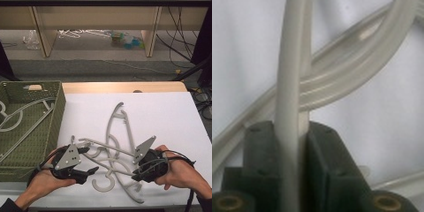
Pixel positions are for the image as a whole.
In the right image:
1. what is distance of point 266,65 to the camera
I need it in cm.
It's 18.8 cm away.
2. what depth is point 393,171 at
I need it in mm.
That's 180 mm.
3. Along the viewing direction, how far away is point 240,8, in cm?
19.4 cm.
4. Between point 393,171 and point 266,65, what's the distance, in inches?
About 3.4 in, straight-line.
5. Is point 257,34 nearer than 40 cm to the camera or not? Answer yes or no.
yes
